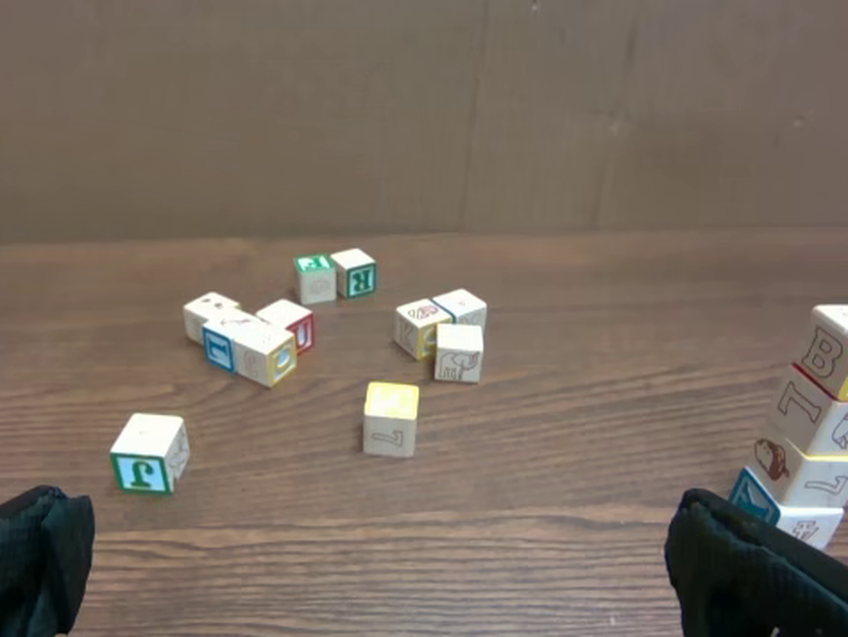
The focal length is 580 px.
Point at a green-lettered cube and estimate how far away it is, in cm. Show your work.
Pixel: (151, 446)
Endpoints: (147, 493), (153, 415)
Span in pixels = √((153 − 147)² + (493 − 415)²) = 78 px
Actual span ≈ 4.1 cm
Distance from the camera = focal length × actual span / span in pixels = 580 × 4.1 / 78 = 30.5 cm
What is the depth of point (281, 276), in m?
0.539
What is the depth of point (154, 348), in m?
0.436
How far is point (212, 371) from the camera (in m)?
0.409
